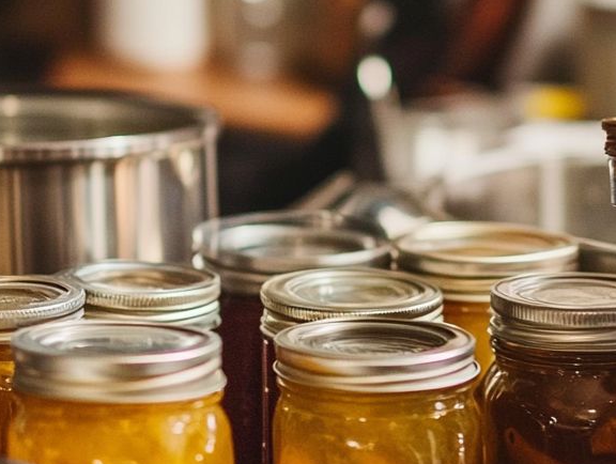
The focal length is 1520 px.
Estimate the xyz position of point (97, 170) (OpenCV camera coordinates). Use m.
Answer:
(-0.15, -0.04, 1.08)

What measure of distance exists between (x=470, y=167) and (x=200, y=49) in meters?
1.80

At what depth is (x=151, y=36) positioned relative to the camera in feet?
9.84

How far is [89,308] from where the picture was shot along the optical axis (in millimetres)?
925

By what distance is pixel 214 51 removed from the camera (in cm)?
314

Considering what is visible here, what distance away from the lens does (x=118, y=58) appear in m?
3.02

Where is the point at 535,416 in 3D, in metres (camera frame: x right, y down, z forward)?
(0.13, 0.10, 0.85)

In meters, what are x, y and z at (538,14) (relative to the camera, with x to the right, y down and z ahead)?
(0.43, -0.41, 2.83)

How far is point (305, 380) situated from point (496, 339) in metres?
0.13

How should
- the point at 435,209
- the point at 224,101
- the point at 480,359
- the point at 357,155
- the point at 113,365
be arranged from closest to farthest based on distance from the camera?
the point at 113,365
the point at 480,359
the point at 435,209
the point at 357,155
the point at 224,101

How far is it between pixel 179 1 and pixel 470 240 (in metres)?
2.04

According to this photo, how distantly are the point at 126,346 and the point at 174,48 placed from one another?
227 centimetres

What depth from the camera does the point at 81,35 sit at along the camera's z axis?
3292mm

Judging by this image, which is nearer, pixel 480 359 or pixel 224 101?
pixel 480 359

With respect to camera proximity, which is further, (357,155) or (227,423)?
(357,155)

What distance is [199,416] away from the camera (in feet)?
2.56

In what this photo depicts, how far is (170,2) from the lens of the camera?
9.91 feet

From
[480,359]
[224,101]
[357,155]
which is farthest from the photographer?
[224,101]

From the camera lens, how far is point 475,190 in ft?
4.39

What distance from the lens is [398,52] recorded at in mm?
2614

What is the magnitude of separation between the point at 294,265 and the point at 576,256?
195 mm

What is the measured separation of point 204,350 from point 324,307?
0.46 feet
